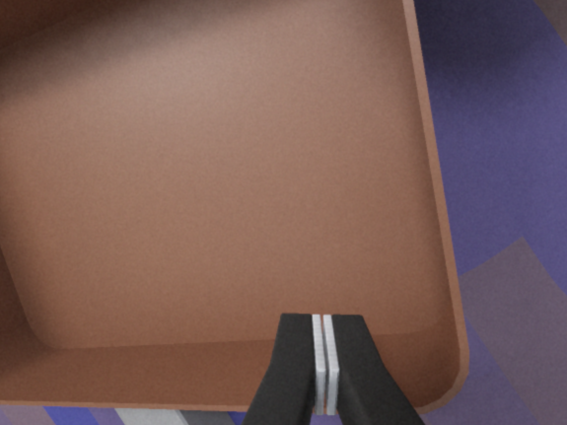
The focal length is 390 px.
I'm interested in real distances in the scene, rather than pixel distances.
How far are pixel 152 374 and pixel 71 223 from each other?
0.087 metres

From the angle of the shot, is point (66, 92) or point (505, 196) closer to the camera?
point (505, 196)

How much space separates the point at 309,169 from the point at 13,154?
0.156 m

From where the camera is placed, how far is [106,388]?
0.551 ft

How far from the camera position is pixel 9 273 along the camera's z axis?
22.4cm

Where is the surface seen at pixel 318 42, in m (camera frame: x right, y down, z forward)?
(0.013, -0.061, 0.142)

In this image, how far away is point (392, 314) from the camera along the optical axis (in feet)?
0.508

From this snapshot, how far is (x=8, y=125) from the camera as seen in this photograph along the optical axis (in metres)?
0.200

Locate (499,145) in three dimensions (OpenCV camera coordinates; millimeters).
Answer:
(73, -23, 132)

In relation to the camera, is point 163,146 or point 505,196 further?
point 163,146

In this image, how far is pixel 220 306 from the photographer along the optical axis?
182mm

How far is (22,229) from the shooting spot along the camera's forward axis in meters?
0.213

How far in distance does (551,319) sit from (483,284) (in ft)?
0.084

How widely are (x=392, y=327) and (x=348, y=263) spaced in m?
0.031

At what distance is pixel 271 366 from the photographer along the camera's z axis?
0.093 metres

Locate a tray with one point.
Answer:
(162, 186)

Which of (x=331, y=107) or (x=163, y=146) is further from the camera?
(x=163, y=146)

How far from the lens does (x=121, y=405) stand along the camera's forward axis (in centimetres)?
15.4
